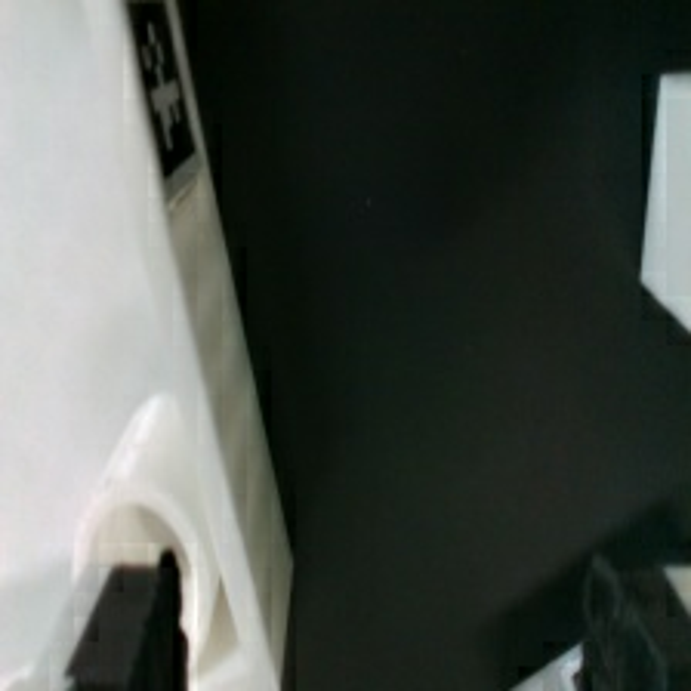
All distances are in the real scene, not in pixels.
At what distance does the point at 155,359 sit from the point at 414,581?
85mm

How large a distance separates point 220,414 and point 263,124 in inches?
1.67

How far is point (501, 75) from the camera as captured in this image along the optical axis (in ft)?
0.389

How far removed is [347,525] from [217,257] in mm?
59

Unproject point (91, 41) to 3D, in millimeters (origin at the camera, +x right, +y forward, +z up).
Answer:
(-63, 118, 41)

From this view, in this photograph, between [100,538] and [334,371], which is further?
[334,371]

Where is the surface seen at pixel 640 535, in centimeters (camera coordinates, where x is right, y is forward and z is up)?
(8.5, 14.4, -3.2)

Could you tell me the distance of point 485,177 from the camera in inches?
4.87

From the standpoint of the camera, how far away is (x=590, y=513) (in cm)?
14.3

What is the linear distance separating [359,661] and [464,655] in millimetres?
33

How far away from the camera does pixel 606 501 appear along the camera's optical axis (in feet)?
0.466

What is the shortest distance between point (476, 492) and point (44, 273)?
0.125 meters

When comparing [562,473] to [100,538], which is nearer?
[100,538]

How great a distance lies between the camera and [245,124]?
12.2 centimetres

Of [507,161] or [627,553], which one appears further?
[627,553]

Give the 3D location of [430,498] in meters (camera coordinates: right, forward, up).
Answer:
(0.023, 0.143, -0.026)

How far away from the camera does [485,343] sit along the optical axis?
13.3 cm

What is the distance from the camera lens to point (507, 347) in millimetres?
133

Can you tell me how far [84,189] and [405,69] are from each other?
84 millimetres

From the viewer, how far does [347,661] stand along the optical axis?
15.6cm

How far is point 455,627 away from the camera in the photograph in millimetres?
152
